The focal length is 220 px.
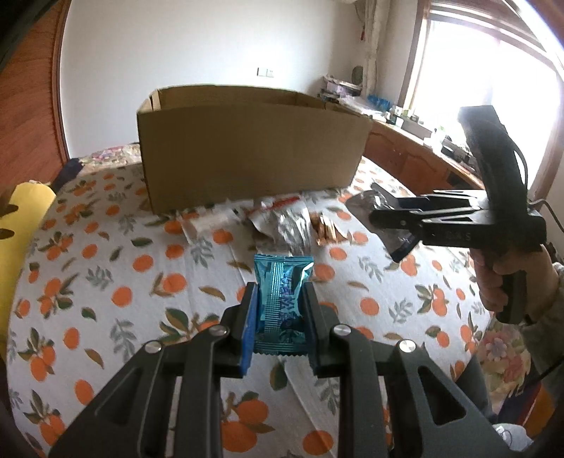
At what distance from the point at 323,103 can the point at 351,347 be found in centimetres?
39.6

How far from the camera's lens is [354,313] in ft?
0.553

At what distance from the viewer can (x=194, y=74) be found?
130.3 centimetres

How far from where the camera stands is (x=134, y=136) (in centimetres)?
142.6

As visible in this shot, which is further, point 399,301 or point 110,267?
point 399,301

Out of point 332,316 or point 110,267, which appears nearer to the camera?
point 332,316

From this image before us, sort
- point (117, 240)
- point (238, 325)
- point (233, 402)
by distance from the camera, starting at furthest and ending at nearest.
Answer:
point (117, 240), point (233, 402), point (238, 325)

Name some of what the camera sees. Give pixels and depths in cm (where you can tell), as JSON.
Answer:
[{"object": "window", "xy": [494, 88]}, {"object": "yellow pillow", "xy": [25, 208]}, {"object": "orange-print sheet", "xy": [106, 282], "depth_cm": 14.3}, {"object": "blue foil snack packet", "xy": [282, 299], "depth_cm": 10.8}, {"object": "open cardboard box", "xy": [247, 148], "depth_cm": 21.1}]

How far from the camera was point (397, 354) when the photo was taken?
60 mm

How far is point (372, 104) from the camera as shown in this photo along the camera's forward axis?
5.053ft

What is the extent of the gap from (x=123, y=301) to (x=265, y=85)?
2.054 metres

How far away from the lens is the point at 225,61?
4.357 feet

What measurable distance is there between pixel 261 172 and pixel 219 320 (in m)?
0.168

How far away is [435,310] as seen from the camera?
17.9 cm

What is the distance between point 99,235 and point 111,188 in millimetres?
105

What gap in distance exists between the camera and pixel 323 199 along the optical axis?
29.4cm

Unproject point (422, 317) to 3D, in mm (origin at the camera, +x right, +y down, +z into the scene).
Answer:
(144, 84, 171)

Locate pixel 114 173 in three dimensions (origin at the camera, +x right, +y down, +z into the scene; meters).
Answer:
(-0.273, -0.100, 0.268)
